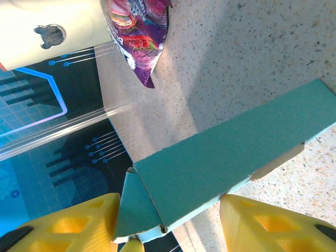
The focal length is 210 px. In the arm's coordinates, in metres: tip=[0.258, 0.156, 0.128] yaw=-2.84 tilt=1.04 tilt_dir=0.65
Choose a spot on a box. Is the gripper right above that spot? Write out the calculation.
Box: at (231, 157)
Where the gripper would land: (320, 113)
Error right in the image ≈ 0.003 m
Error up in the image ≈ 0.016 m, after correcting for the viewing angle (in raw pixels, the point is below the landing spot)
Image right, in the arm's axes = (cos(yaw), sin(yaw)) = (cos(-2.84), sin(-2.84)) = (-0.955, -0.297)
Image up, in the arm's axes = (-sin(yaw), cos(yaw)) = (0.297, -0.955)
Move = error right * image right + error up * image up = 0.003 * (-0.955, -0.297) + 0.016 * (0.297, -0.955) = (0.002, -0.016) m
Goal = tip + move = (0.258, 0.156) + (0.002, -0.016) = (0.260, 0.140) m
Distance to move = sqrt(0.002^2 + (-0.016)^2) = 0.016 m
Lined up (within 0.02 m)? 0.016 < 0.02, so yes
